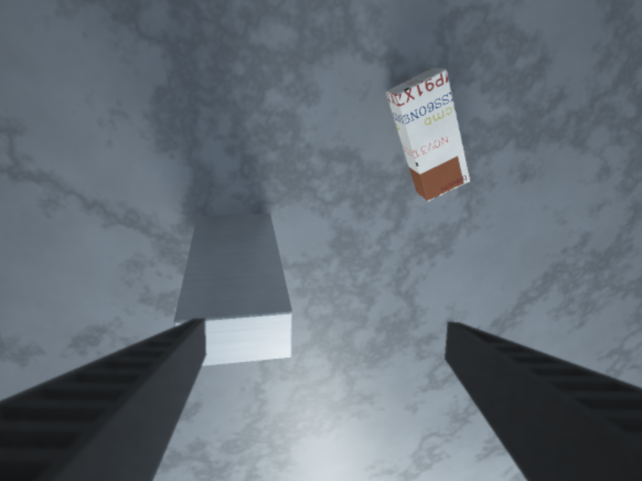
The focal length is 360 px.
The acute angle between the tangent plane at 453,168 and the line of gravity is 90°.
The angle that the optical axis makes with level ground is 59°.
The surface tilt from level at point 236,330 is 0°.
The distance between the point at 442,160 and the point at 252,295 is 18.1 cm.
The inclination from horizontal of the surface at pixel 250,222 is 90°.
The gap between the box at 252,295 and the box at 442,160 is 11.8 cm.
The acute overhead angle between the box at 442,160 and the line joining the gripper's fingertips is 65°.
